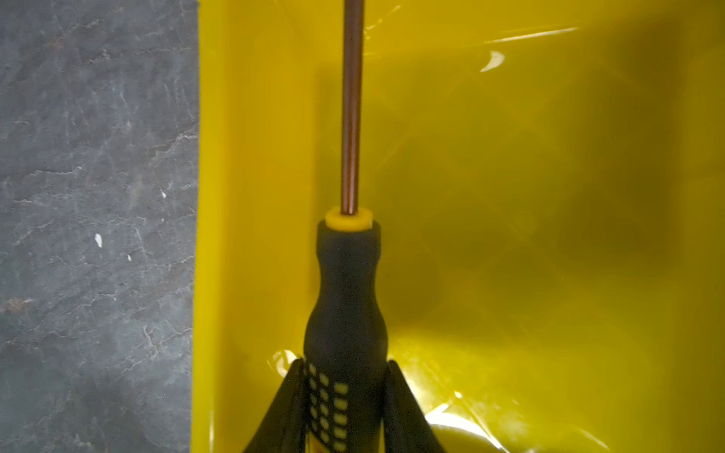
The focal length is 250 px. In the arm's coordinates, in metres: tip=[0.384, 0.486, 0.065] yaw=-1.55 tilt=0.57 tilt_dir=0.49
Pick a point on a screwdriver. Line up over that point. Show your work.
Screwdriver: pixel (343, 389)
Where the gripper would land: (346, 370)
Offset right in the picture ≈ 0.007 m
Offset up in the picture ≈ 0.010 m, after correcting for the viewing angle (in raw pixels, the point is below the landing spot)
Picture right, in the arm's axes = (cos(yaw), sin(yaw)) = (cos(-1.55), sin(-1.55)) = (0.021, -1.000)
Picture up, in the arm's axes = (-sin(yaw), cos(yaw)) = (1.000, 0.021)
Move = offset right × picture right + offset up × picture up = 0.007 × (0.021, -1.000) + 0.010 × (1.000, 0.021) = (0.010, -0.007) m
Goal = tip + move = (0.384, 0.486) + (0.010, -0.007) = (0.394, 0.479) m
Distance to move = √(0.010² + (-0.007)²) = 0.012 m
Lined up before the move (within 0.02 m)? 0.012 < 0.02, so yes
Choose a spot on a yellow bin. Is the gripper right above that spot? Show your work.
Yellow bin: pixel (542, 172)
Where the gripper would land: (346, 370)
Offset right in the picture ≈ 0.082 m
Offset up in the picture ≈ 0.074 m
Picture right, in the arm's axes = (cos(yaw), sin(yaw)) = (cos(-1.55), sin(-1.55)) = (0.021, -1.000)
Picture up, in the arm's axes = (-sin(yaw), cos(yaw)) = (1.000, 0.021)
Move = offset right × picture right + offset up × picture up = 0.082 × (0.021, -1.000) + 0.074 × (1.000, 0.021) = (0.076, -0.080) m
Goal = tip + move = (0.384, 0.486) + (0.076, -0.080) = (0.460, 0.406) m
Distance to move = √(0.076² + (-0.080)²) = 0.110 m
Lined up (within 0.02 m)? 0.110 ≥ 0.02, so no
